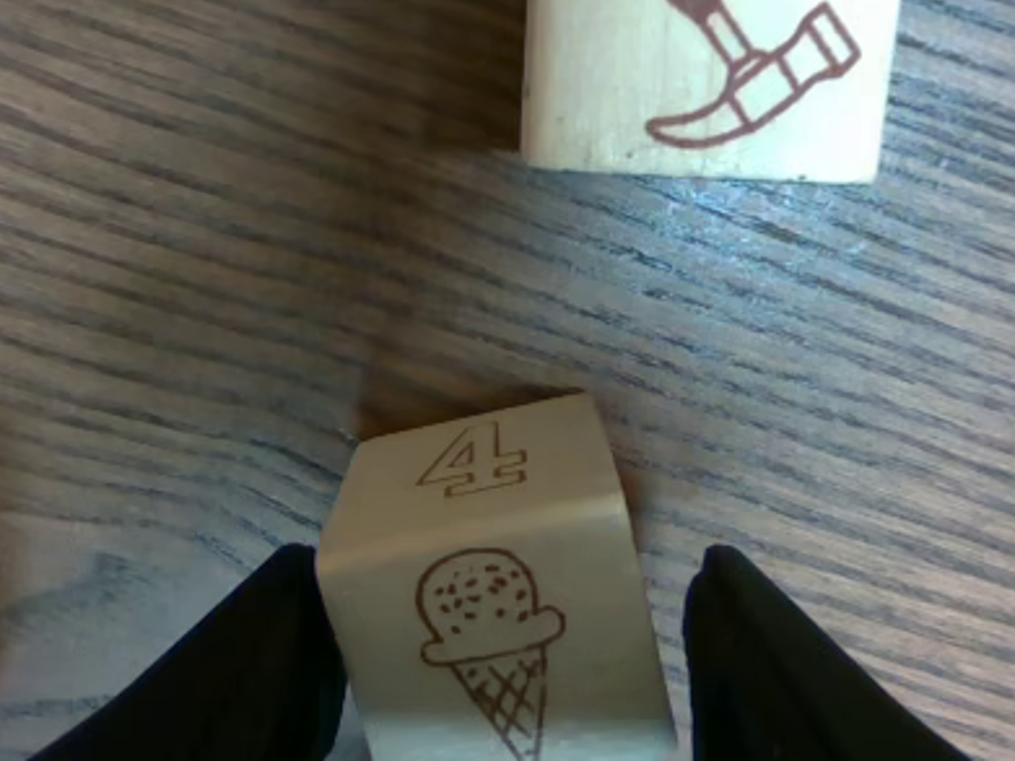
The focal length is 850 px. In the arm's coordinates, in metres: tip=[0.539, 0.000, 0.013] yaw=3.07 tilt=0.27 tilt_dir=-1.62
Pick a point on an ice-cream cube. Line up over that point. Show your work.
Ice-cream cube: at (486, 580)
Going straight down, the gripper lands at: (480, 594)
Offset right in the image: about 0.001 m
Offset up in the image: about 0.009 m
Image right, in the arm's axes = (cos(yaw), sin(yaw)) = (cos(3.07), sin(3.07)) = (-0.997, 0.072)
Image up, in the arm's axes = (-sin(yaw), cos(yaw)) = (-0.072, -0.997)
Move = offset right * image right + offset up * image up = 0.001 * (-0.997, 0.072) + 0.009 * (-0.072, -0.997) = (-0.002, -0.009) m
New position = tip + move = (0.539, 0.000) + (-0.002, -0.009) = (0.537, -0.009) m
Length of the move = sqrt((-0.002)^2 + (-0.009)^2) = 0.009 m
Lined up already (within 0.02 m)? 0.009 < 0.02, so yes
